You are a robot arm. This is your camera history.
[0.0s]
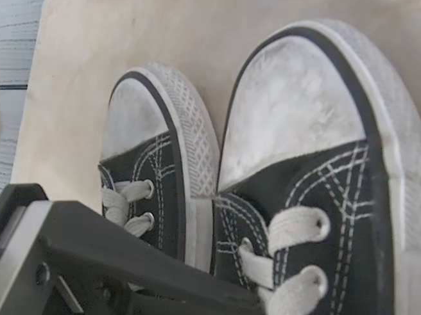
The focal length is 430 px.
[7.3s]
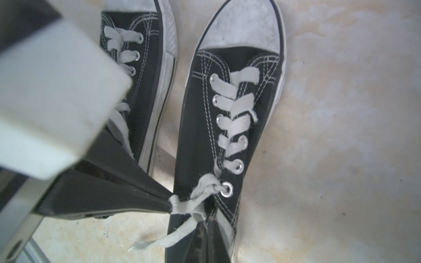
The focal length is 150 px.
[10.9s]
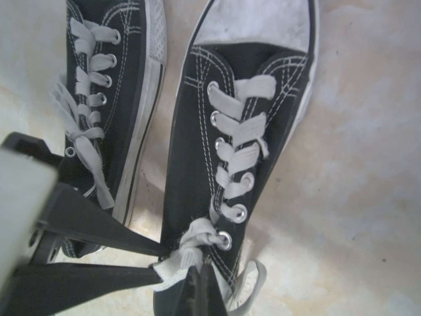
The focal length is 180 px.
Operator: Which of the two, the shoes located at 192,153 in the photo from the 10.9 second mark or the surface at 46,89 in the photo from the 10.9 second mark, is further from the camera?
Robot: surface at 46,89 in the photo from the 10.9 second mark
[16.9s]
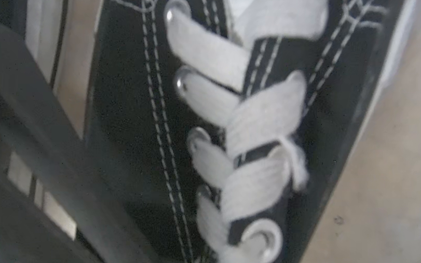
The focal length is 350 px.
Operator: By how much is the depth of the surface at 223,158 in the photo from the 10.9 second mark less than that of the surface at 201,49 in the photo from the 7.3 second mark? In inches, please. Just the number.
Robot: 1.1
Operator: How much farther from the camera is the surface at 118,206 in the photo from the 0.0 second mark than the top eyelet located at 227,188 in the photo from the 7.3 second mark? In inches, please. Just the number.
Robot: 5.3
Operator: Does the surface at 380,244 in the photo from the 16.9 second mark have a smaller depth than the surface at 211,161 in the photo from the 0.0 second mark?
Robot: yes
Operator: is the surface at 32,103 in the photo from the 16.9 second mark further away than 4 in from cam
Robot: no
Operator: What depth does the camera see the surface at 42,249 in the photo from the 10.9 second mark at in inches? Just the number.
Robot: 2.9
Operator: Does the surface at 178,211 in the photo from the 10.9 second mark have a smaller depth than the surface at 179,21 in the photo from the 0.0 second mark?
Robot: yes
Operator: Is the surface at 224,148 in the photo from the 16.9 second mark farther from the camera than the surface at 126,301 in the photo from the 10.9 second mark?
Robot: no
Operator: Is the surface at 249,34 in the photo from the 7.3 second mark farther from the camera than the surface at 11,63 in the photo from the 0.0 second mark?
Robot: no
